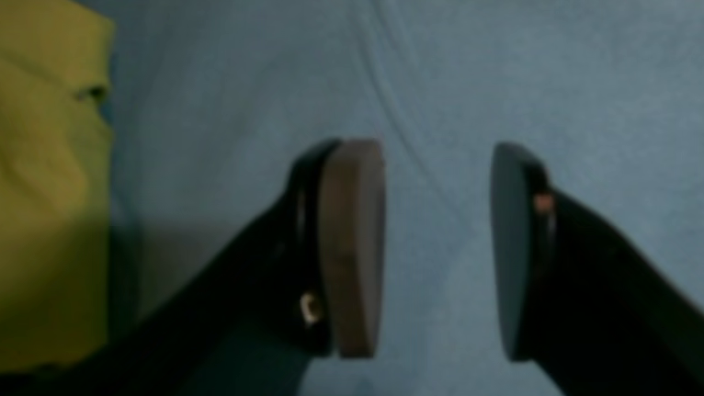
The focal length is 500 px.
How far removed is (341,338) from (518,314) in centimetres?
3.3

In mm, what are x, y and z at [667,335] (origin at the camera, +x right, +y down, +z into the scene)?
(38, 17, 56)

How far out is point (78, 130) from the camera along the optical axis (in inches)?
8.31

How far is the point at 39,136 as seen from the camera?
202 mm

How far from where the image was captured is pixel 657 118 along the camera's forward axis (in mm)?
214

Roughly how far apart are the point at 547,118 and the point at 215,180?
149 millimetres

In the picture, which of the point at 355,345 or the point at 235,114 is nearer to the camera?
the point at 355,345

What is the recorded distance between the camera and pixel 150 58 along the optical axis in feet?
0.797

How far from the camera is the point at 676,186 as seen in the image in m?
0.207

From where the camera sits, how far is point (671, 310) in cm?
6.0

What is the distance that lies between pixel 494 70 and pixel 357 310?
0.170 meters

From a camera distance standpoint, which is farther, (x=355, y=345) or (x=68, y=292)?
(x=68, y=292)

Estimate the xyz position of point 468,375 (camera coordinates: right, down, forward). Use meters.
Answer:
(0.049, 0.074, 0.204)

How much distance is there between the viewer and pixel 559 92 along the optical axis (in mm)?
221

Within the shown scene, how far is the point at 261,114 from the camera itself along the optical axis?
23.3cm

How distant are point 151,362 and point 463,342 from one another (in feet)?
0.542

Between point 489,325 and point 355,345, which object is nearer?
point 355,345

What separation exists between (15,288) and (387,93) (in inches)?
6.25

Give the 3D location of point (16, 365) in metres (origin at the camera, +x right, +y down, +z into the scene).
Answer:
(-0.120, 0.061, 0.203)

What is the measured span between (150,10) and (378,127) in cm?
11.7

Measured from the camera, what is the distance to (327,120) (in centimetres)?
23.0
